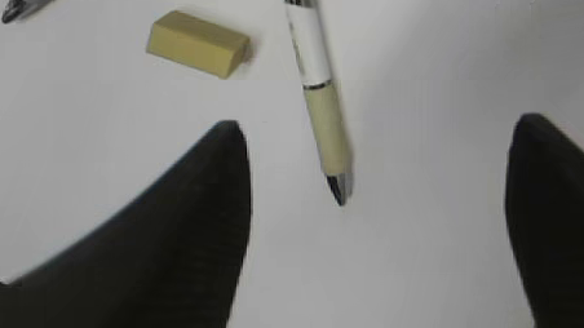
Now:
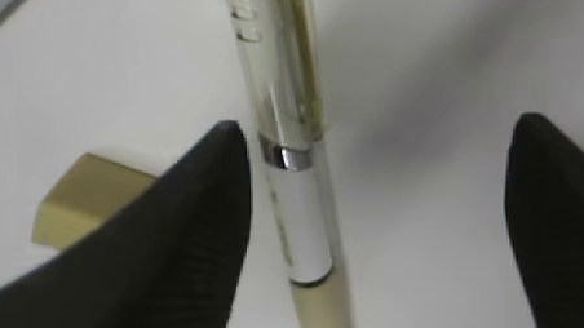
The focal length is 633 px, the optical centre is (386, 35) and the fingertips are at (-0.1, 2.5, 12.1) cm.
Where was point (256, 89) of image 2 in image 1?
out of view
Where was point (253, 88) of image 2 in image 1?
out of view
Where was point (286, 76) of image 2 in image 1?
out of view
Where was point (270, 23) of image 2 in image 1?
out of view
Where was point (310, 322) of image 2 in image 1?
[315, 114]
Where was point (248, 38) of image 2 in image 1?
out of view
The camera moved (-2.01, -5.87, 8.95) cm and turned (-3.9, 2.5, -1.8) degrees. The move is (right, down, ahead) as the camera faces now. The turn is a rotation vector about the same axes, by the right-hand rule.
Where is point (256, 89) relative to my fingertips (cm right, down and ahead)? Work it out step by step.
Same point in image 1: out of view, so can't triangulate
Depth by eye ≈ 14.1 cm
Right of the camera = (x - centre x) · depth / focal length = (256 - 386) · 14.1 / 633 = -2.9 cm
Down from the camera = (y - centre y) · depth / focal length = (89 - 35) · 14.1 / 633 = 1.2 cm
From the fingertips = (right, down, depth) - fingertips = (-2.9, 1.2, 14.1) - (-0.1, 2.5, 12.1) = (-2.8, -1.3, 2.0) cm
If I closed now, would that point be between the fingertips? no
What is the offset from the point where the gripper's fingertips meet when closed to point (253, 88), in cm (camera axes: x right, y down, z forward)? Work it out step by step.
Same point in image 1: out of view, so can't triangulate
Depth by eye ≈ 14.1 cm
Right of the camera = (x - centre x) · depth / focal length = (253 - 386) · 14.1 / 633 = -3.0 cm
Down from the camera = (y - centre y) · depth / focal length = (88 - 35) · 14.1 / 633 = 1.2 cm
From the fingertips = (right, down, depth) - fingertips = (-3.0, 1.2, 14.1) - (-0.1, 2.5, 12.1) = (-2.9, -1.3, 2.0) cm
If I closed now, would that point be between the fingertips? no
